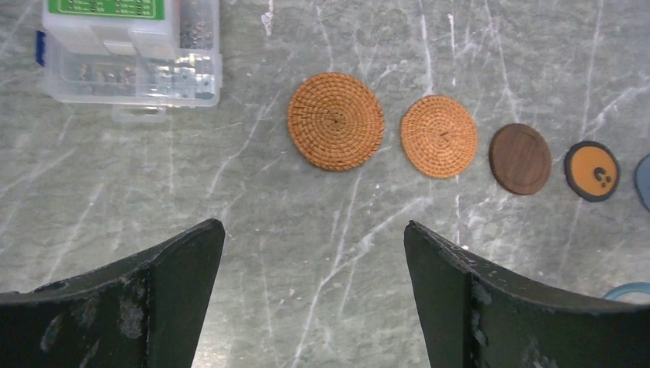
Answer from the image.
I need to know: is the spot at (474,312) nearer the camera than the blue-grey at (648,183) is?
Yes
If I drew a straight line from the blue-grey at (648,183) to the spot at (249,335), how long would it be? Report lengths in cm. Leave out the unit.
56.4
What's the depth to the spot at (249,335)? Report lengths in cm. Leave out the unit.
32.3
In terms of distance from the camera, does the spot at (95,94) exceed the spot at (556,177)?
No
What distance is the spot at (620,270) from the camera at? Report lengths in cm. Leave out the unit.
43.9
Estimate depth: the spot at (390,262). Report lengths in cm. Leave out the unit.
36.5
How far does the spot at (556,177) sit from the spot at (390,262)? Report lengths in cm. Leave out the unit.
25.6
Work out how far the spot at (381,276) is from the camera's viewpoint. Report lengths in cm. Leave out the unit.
36.1
